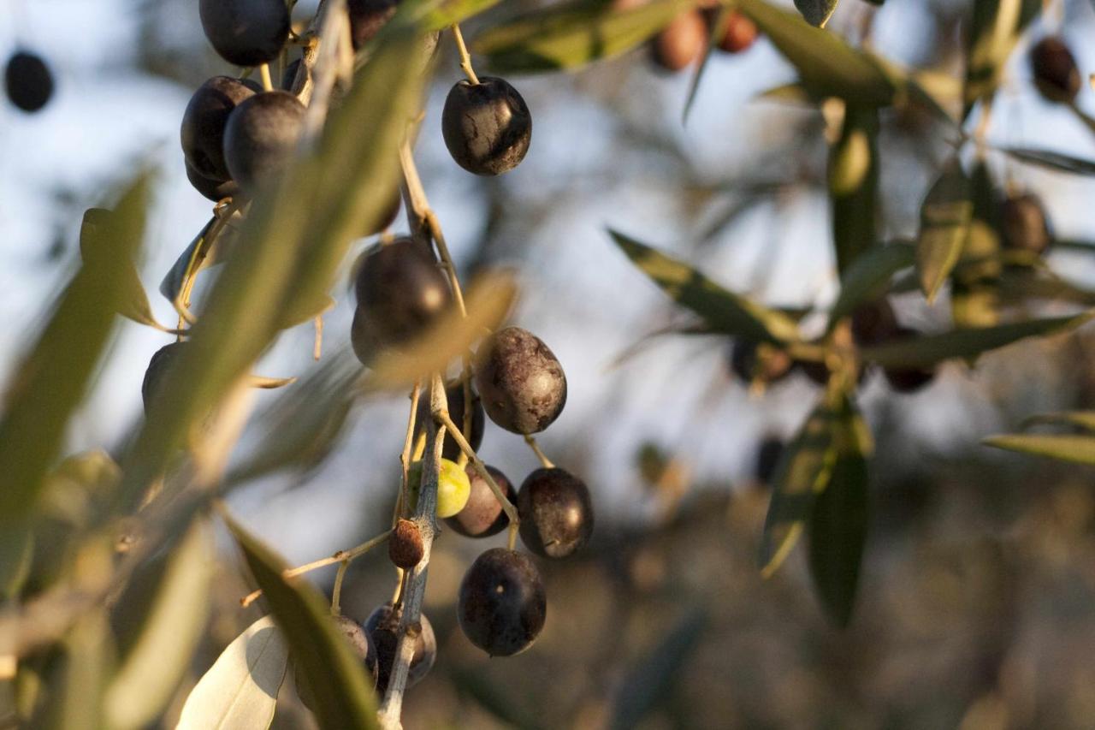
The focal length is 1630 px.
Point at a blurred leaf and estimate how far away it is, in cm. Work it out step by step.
Position in the image: (287, 249)
Endpoints: (126, 502), (418, 45)
Size in pixels = √((418 - 126)² + (502 - 45)²) = 542 px
Actual size ≈ 5.5 cm
Distance from the camera = focal length · actual size / size in pixels = 1630 · 5.5 / 542 = 16.5 cm
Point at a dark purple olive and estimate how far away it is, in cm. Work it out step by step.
Position in the image: (501, 603)
Endpoints: (501, 655), (503, 548)
Size in pixels = √((503 - 501)² + (655 - 548)²) = 107 px
Actual size ≈ 1.8 cm
Distance from the camera = focal length · actual size / size in pixels = 1630 · 1.8 / 107 = 27.4 cm
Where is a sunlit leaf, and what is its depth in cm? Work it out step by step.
Position in the image: (707, 297)
Endpoints: (609, 234), (786, 341)
Size in pixels = √((786 - 609)² + (341 - 234)²) = 207 px
Actual size ≈ 4.6 cm
Distance from the camera = focal length · actual size / size in pixels = 1630 · 4.6 / 207 = 36.2 cm
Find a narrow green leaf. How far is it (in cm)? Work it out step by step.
Position in the image: (842, 519)
Endpoints: (831, 619), (853, 406)
Size in pixels = √((853 - 831)² + (619 - 406)²) = 214 px
Actual size ≈ 5.0 cm
Distance from the camera = focal length · actual size / size in pixels = 1630 · 5.0 / 214 = 38.1 cm
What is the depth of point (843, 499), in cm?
37.9
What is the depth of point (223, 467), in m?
0.171
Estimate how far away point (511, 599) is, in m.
0.270
